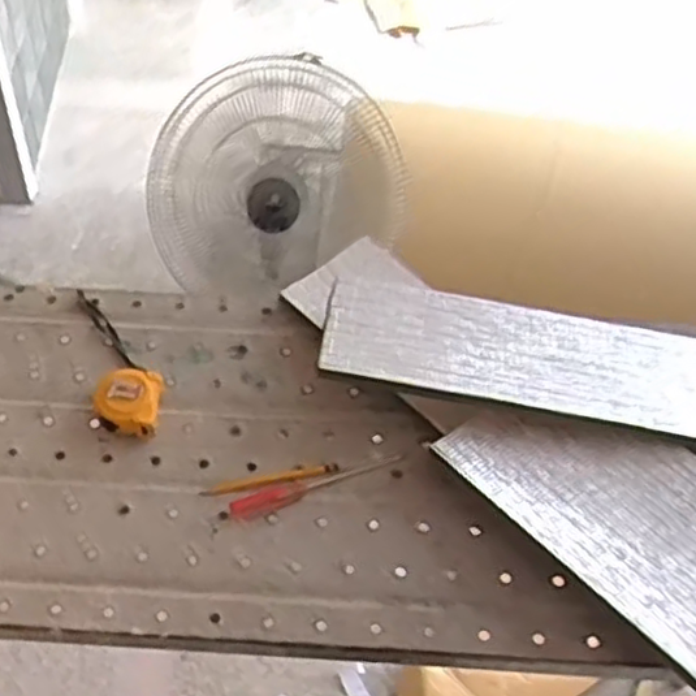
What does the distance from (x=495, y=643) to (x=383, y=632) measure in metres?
0.10

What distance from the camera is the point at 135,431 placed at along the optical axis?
869 millimetres

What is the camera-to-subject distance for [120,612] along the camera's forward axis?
2.512 ft

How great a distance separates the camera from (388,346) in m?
0.91

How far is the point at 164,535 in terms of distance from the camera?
2.693 ft

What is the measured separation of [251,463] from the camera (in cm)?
88.4

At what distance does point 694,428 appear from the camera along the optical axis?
0.88 m

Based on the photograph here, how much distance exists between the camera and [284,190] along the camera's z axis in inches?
64.49

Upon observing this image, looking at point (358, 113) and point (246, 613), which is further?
point (358, 113)

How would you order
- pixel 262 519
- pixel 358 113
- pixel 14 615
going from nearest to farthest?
pixel 14 615 → pixel 262 519 → pixel 358 113

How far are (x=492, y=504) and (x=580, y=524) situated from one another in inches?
3.20

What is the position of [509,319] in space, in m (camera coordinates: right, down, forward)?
(0.165, -0.025, 0.952)

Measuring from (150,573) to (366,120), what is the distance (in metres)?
1.03

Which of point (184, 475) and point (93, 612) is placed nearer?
point (93, 612)

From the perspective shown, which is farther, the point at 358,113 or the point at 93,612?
the point at 358,113

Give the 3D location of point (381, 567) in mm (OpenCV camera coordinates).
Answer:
(32, 212, 823)

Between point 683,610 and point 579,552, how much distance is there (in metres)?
0.10

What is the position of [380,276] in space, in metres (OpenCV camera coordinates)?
(0.032, -0.074, 0.983)

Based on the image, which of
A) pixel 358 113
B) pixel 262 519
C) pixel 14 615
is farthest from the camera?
pixel 358 113

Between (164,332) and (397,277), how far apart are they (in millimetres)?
266

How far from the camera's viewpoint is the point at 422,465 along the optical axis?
88.4cm

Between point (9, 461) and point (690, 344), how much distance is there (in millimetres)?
699
